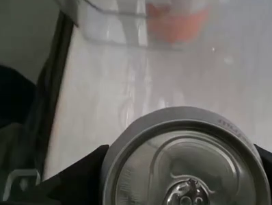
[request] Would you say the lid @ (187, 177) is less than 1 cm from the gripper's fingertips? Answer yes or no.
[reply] no
